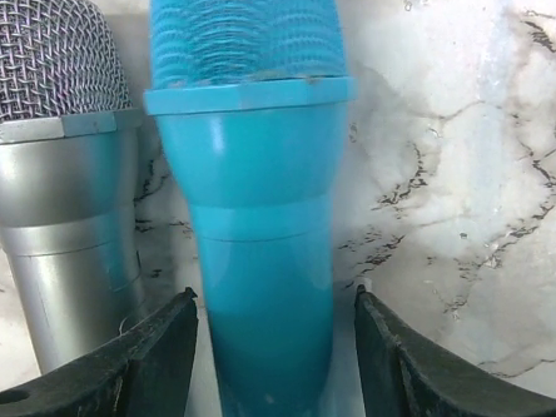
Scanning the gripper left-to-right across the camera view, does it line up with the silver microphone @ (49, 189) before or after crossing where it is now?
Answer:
before
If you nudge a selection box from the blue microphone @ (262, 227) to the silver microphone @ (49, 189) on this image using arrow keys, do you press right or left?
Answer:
left
